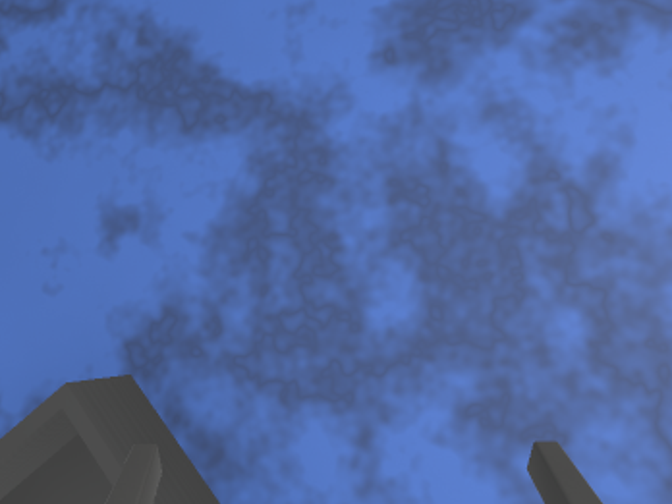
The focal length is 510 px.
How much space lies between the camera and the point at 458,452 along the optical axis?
0.163 metres

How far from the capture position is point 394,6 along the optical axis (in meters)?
0.191

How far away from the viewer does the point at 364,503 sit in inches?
6.42

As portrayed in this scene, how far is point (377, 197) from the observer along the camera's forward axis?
7.08 inches

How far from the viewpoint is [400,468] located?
0.164m

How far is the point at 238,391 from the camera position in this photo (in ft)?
0.568

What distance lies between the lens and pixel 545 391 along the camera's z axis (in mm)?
164

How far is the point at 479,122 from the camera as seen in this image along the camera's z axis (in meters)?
0.181
